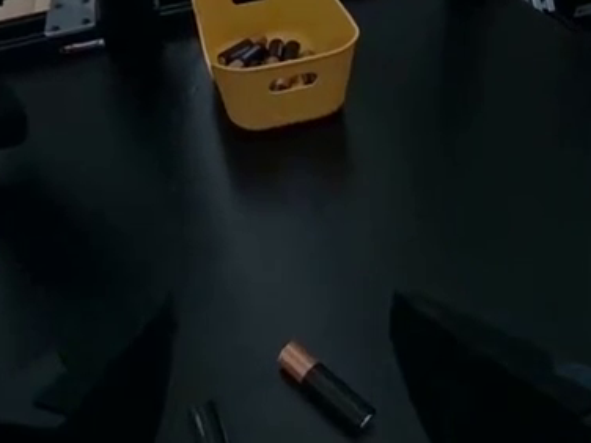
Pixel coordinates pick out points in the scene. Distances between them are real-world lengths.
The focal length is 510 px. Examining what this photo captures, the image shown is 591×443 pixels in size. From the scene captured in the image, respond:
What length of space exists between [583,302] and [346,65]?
0.650 ft

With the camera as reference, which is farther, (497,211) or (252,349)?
(497,211)

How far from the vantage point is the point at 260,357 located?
256 millimetres

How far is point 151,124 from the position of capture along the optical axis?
1.283 feet

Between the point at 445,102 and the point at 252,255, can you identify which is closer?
the point at 252,255

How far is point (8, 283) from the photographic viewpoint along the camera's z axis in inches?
11.42

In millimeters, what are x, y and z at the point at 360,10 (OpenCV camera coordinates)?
(61, -204, 499)

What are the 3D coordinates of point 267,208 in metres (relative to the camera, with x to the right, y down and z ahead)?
(-0.018, -0.009, 0.326)

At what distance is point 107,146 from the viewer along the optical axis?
1.230ft

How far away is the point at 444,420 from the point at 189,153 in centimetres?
30.7

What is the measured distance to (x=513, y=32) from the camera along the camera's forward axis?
457mm

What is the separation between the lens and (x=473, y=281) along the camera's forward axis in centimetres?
28.3

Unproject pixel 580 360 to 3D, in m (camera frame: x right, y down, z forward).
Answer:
(0.131, 0.064, 0.252)

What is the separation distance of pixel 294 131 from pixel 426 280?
0.502 ft

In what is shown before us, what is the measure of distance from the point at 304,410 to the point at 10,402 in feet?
0.643

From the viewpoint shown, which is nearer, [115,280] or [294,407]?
[294,407]

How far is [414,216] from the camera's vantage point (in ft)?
1.038

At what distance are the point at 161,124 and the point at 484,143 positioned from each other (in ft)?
0.771

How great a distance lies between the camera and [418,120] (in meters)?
0.380

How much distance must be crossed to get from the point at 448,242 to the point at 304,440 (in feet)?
0.460

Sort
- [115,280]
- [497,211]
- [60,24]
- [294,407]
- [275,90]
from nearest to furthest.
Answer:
[294,407], [115,280], [497,211], [275,90], [60,24]

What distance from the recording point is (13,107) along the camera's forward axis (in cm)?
27.7

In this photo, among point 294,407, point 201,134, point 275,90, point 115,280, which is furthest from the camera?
point 201,134
